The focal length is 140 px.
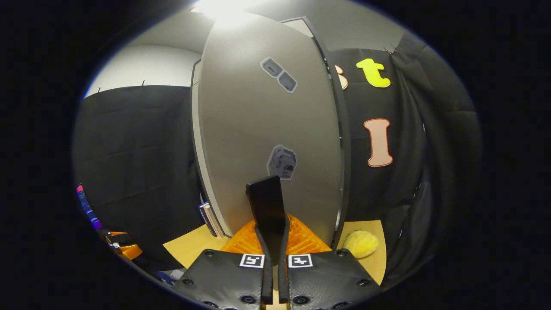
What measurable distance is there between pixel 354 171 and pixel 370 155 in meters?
0.14

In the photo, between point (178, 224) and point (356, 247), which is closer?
point (356, 247)

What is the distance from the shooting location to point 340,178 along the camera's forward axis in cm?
25.0

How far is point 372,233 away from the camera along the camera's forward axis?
0.51 meters

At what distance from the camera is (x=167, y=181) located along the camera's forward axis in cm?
84.3

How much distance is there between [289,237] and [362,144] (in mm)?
717

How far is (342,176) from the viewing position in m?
0.25

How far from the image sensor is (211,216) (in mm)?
609

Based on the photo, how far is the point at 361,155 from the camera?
2.114 ft

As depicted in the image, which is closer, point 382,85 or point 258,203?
point 258,203

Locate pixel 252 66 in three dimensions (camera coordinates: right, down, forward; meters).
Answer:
(-0.028, -0.120, 0.124)

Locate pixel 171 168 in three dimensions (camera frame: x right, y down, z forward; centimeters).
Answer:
(-85.0, 9.7, 87.3)

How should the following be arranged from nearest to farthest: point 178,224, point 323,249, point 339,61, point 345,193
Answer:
1. point 323,249
2. point 345,193
3. point 339,61
4. point 178,224

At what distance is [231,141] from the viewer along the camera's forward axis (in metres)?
0.12

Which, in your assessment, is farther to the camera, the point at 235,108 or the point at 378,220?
the point at 378,220

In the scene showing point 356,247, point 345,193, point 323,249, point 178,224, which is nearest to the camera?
point 323,249

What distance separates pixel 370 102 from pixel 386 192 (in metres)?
0.60

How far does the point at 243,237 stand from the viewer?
0.09m

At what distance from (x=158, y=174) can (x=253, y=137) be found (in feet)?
3.71

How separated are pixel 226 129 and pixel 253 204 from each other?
0.08 meters

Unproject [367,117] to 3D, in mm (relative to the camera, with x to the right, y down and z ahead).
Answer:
(487, -247, 597)

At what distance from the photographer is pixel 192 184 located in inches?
39.69

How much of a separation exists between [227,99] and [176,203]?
3.984 ft
